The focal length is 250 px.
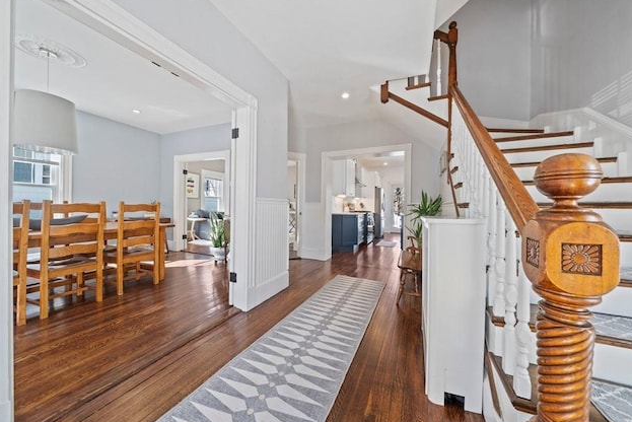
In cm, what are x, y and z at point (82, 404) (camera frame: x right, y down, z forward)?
(-114, 95, 125)

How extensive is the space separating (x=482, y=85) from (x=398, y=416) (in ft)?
12.3

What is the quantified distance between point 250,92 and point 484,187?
2.14 metres

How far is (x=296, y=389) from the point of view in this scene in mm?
1361

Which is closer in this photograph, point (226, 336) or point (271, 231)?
point (226, 336)

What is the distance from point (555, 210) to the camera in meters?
0.43

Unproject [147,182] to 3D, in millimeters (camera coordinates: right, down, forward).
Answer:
(-3514, -605, 5277)

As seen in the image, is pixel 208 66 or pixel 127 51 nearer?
pixel 208 66

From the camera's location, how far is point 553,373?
0.43m

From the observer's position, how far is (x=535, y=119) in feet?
9.42

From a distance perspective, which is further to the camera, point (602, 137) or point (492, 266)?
point (602, 137)

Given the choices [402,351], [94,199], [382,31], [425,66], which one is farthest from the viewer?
[94,199]

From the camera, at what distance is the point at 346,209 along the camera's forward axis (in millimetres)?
6718

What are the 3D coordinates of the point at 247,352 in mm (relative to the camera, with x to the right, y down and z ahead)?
(-458, 943, 1683)

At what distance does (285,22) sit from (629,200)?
2728 mm

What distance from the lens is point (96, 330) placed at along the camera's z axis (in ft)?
6.33

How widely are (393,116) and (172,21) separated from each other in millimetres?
2898

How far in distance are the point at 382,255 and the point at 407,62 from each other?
3548mm

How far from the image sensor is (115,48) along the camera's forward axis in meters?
2.56

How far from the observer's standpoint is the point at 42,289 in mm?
2123

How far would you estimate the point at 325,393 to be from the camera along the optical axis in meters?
1.33

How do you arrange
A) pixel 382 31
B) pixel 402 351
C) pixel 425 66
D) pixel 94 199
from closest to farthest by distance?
pixel 402 351 → pixel 382 31 → pixel 425 66 → pixel 94 199

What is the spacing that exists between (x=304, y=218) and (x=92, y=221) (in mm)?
3007
